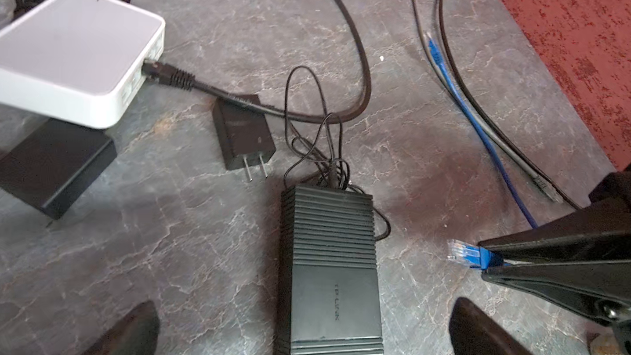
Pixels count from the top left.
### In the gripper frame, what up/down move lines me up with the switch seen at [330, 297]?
78 millimeters down

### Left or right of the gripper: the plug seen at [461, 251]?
right

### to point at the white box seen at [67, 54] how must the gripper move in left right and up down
138 millimeters to the left, 55 millimeters up

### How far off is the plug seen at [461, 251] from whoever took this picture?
approximately 190 millimeters

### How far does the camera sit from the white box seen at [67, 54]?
approximately 177 millimeters

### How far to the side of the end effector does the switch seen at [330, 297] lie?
19 millimeters to the right

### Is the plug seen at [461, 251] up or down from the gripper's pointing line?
down

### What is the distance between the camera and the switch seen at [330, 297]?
approximately 190 millimeters

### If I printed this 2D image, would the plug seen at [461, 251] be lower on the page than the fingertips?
no

